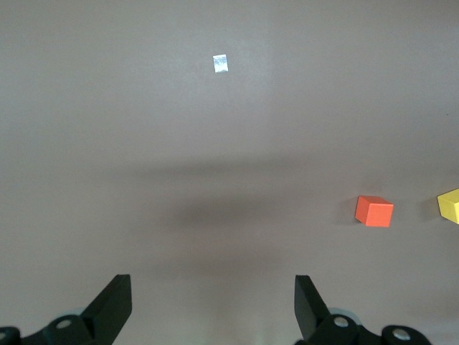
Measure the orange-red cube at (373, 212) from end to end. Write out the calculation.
Physical size ≈ 6.5 cm
Edge pixels: (371, 226), (377, 196)
Size in the image = √((377 − 371)² + (226 − 196)²) = 31 px
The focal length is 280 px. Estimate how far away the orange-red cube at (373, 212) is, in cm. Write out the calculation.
Depth = focal length × physical size ÷ size in the image = 280 × 6.5 ÷ 31 = 58.7 cm
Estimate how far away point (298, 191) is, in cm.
58.0
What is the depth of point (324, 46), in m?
0.518
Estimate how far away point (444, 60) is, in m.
0.535
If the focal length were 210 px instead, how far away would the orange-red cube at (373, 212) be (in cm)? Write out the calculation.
Depth = focal length × physical size ÷ size in the image = 210 × 6.5 ÷ 31 = 44.0 cm
